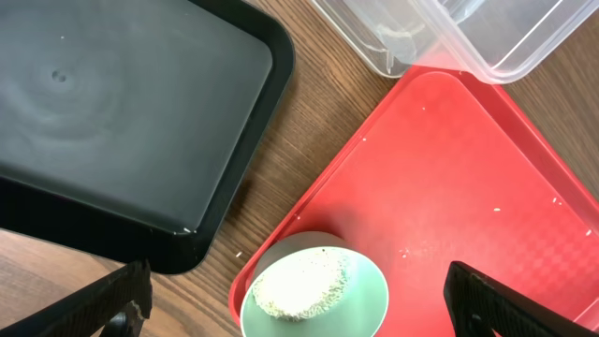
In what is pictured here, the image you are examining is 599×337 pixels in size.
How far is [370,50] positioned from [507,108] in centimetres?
12.9

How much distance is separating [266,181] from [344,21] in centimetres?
13.5

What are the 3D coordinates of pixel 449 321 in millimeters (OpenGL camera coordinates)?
(165, -167, -332)

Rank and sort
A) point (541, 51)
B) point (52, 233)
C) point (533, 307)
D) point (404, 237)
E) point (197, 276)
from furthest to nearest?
point (404, 237)
point (197, 276)
point (52, 233)
point (541, 51)
point (533, 307)

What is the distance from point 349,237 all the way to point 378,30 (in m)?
0.173

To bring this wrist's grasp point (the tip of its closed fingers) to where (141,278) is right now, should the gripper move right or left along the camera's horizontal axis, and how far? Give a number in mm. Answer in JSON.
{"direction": "left", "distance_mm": 47}

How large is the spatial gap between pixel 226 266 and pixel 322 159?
0.410 ft

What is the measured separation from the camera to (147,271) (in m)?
0.095

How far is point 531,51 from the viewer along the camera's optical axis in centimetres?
14.3

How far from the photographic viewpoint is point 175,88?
214mm

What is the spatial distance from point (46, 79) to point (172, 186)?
107 mm

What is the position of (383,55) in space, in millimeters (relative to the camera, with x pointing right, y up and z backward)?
(63, 87, -232)

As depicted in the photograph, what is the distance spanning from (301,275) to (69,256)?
186mm

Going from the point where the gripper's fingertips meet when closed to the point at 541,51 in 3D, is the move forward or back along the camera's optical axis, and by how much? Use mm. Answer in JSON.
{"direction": "forward", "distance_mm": 47}

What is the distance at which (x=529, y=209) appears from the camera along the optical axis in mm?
304

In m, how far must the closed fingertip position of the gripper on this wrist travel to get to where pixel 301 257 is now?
0.164

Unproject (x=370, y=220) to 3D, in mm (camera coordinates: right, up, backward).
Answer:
(63, -46, -274)

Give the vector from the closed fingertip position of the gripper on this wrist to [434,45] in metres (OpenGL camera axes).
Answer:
(0.074, 0.101, -0.069)

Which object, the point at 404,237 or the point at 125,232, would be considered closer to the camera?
the point at 125,232

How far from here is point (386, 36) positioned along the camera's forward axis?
22.4cm

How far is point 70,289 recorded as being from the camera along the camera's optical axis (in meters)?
0.245

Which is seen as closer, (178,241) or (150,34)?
(150,34)

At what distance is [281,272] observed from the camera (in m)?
0.253

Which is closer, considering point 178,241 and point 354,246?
point 178,241

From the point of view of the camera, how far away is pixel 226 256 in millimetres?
262

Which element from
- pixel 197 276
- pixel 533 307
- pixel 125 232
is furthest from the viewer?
pixel 197 276

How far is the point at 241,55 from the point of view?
215 mm
